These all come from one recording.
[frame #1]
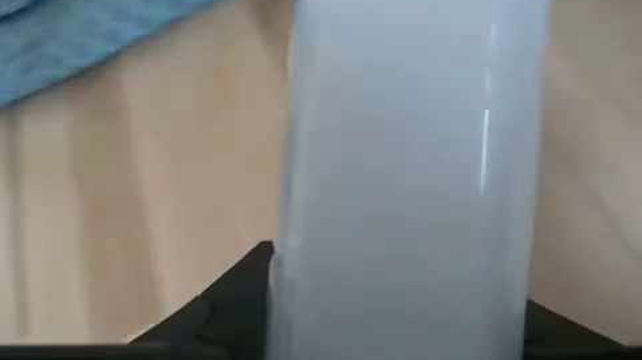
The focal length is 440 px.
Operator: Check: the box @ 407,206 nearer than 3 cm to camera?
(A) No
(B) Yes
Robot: A
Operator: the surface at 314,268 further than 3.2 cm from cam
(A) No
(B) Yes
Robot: B
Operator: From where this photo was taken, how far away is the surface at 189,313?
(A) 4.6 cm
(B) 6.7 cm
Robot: B
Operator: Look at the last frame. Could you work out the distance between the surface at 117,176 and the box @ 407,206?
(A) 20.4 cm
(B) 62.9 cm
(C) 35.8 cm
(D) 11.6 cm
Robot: A
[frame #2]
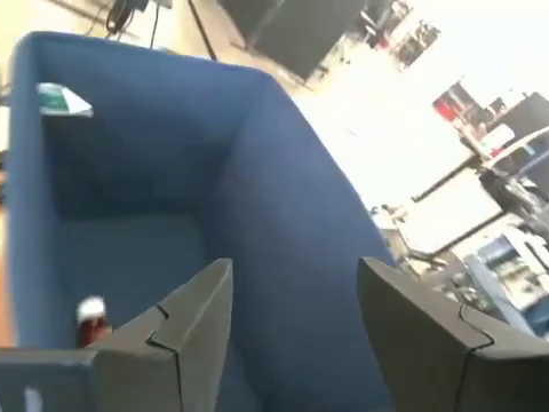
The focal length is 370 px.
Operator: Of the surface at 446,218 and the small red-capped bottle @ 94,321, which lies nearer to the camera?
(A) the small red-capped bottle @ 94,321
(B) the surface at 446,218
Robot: A
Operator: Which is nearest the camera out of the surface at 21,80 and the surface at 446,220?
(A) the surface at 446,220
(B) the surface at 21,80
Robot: B
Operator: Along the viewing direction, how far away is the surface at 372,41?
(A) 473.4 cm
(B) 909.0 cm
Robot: A
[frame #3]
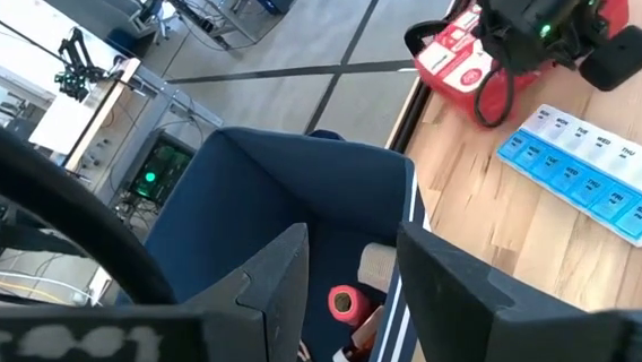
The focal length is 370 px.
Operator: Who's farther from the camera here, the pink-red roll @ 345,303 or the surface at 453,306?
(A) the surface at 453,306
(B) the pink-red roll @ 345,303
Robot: B
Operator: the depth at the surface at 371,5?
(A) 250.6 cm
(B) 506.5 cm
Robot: A
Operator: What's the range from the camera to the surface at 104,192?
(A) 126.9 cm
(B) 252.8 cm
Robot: B
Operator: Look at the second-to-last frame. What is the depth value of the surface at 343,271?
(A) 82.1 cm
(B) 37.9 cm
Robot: B
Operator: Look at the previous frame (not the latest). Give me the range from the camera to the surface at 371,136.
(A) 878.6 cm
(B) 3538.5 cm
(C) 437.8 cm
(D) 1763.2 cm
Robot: C
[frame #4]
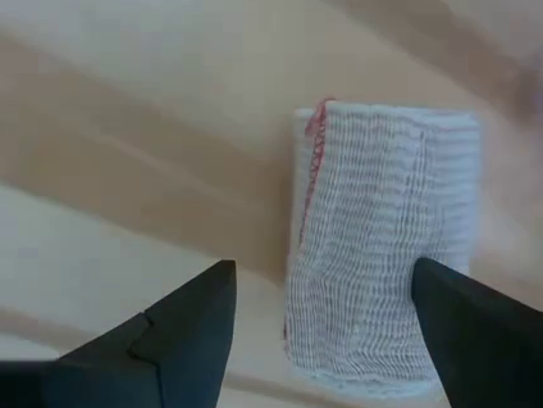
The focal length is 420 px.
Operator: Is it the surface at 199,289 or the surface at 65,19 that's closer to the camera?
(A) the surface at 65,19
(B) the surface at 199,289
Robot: B
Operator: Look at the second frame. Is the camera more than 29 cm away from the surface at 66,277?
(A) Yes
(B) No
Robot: A
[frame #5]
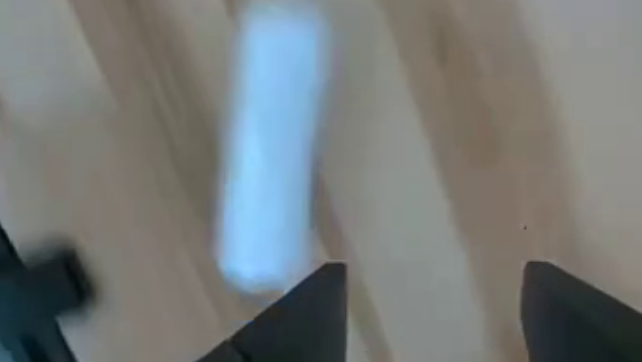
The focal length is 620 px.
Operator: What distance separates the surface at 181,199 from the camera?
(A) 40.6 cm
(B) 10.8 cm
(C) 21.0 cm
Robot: C
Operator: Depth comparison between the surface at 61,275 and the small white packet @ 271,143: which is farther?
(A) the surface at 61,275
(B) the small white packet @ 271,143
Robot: A
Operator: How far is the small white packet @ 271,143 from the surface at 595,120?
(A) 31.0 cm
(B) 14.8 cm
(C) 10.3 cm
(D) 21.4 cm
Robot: C
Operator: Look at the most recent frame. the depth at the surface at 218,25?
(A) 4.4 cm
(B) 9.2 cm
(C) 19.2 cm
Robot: C
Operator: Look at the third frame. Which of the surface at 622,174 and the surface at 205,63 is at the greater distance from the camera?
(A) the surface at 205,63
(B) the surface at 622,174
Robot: A
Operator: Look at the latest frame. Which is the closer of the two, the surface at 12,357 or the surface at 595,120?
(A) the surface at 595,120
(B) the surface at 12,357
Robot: A
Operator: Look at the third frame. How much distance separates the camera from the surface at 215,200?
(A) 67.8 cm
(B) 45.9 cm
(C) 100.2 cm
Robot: B
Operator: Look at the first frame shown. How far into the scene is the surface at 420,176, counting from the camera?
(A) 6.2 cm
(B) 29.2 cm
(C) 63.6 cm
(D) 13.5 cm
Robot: A
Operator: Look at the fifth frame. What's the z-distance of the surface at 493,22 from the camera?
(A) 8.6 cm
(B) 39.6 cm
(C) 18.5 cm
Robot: C
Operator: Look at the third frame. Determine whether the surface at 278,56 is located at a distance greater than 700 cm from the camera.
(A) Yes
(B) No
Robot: B
